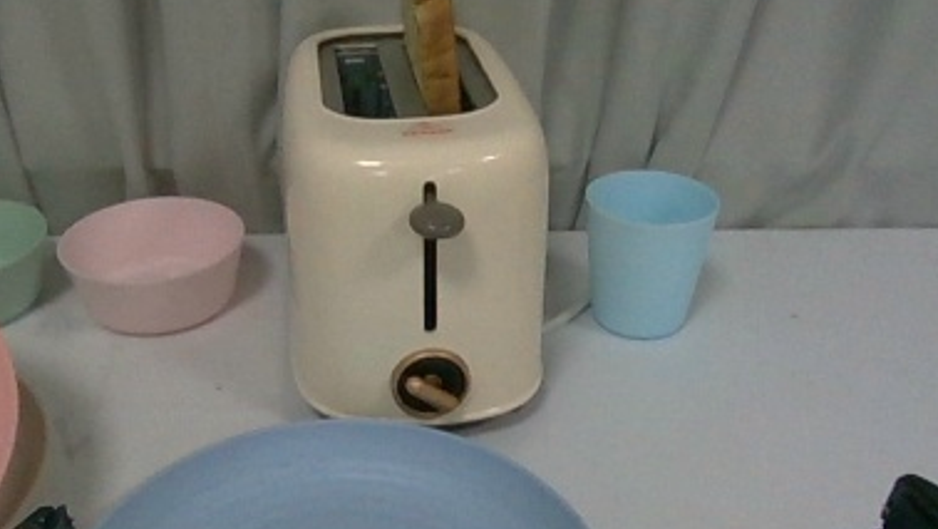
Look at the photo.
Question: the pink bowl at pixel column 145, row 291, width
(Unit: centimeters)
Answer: 11.2 cm

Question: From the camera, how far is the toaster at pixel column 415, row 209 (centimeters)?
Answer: 44.8 cm

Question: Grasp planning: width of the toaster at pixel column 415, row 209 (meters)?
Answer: 0.128 m

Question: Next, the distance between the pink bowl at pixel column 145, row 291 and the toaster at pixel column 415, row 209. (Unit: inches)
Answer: 8.6 in

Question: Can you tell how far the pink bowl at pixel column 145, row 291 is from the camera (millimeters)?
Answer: 597 mm

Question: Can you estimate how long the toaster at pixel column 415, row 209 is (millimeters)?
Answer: 184 mm

